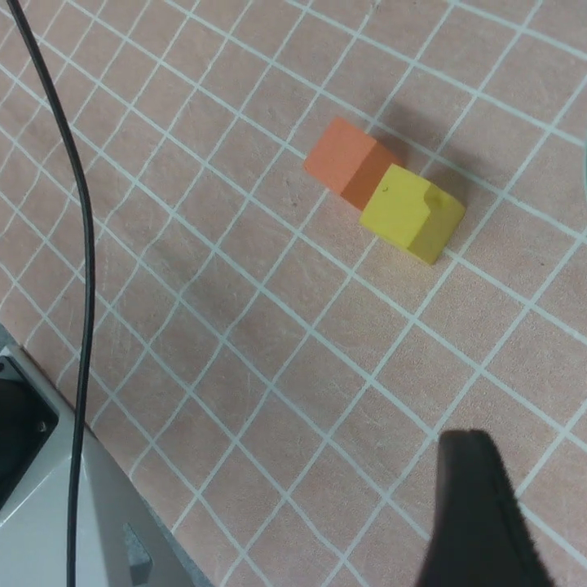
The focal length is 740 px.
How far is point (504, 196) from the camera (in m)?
0.391
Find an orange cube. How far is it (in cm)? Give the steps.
Location: (350, 160)
Endpoints: (332, 191), (370, 136)
Size in pixels = √((370 - 332)² + (191 - 136)²) = 67 px
True size ≈ 3.6 cm
Distance from the camera = focal length × true size / size in pixels = 740 × 3.6 / 67 = 39.8 cm
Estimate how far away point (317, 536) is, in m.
0.401
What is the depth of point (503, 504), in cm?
8.9
